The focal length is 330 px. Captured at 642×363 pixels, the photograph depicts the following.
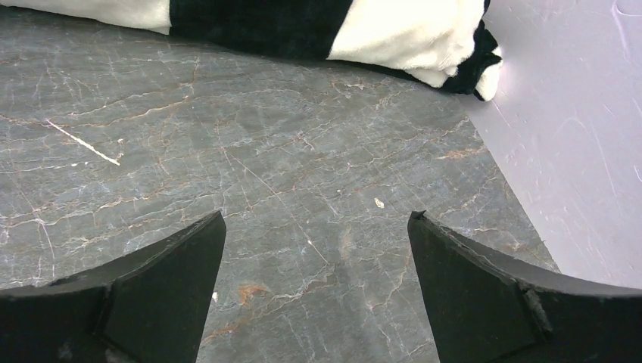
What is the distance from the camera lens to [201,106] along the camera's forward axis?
286mm

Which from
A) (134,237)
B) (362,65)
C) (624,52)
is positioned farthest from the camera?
(362,65)

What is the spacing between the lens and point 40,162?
22.2 cm

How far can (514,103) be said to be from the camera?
36.3cm

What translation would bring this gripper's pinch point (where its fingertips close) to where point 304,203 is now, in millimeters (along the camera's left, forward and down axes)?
(10, 104, -1)

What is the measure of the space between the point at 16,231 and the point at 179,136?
11.7 cm

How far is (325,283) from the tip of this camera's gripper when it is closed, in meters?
0.087

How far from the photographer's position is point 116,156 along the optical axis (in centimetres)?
23.8

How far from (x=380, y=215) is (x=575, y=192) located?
0.632 feet

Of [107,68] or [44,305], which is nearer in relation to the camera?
[44,305]

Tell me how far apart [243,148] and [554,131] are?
0.300 meters

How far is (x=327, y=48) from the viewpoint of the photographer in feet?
1.073

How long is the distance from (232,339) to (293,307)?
40mm

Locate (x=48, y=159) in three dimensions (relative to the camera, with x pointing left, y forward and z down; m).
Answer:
(0.188, 0.224, -0.016)

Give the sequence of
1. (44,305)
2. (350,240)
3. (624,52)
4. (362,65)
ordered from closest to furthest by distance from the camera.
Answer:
(44,305) → (350,240) → (624,52) → (362,65)

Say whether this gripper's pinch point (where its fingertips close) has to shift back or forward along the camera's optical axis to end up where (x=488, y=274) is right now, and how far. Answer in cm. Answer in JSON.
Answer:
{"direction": "back", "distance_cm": 6.9}

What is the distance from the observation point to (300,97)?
322 millimetres

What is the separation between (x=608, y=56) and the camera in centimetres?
27.7

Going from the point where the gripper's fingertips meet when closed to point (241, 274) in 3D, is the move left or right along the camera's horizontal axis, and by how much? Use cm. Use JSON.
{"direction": "left", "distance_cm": 4.8}

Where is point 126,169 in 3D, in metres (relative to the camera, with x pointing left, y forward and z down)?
(0.139, 0.234, -0.009)

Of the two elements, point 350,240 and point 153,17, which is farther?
point 153,17

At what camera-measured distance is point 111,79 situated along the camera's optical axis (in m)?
0.279

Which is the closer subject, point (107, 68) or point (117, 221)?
point (117, 221)

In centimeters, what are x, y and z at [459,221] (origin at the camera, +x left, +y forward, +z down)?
(-12.0, 27.9, 3.4)

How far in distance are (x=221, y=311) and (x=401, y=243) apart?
0.138 meters

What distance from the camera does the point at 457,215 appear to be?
0.928ft

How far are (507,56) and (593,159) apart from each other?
0.504 feet
